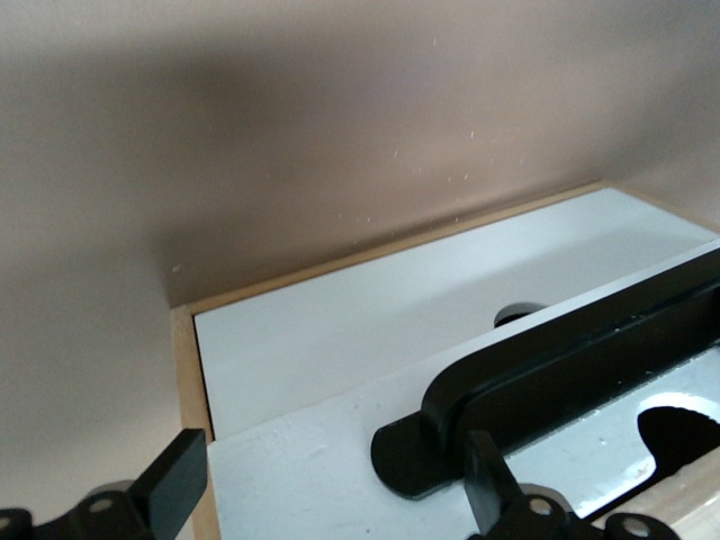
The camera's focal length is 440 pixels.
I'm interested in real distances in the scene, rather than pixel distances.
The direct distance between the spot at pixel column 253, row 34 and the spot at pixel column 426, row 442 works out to 19.7 cm.
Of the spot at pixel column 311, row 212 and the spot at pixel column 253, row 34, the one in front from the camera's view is the spot at pixel column 253, row 34.
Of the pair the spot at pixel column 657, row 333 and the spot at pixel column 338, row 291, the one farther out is the spot at pixel column 338, row 291.
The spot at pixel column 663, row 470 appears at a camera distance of 17.2 cm.
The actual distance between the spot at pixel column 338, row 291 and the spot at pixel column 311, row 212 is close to 5.3 cm.
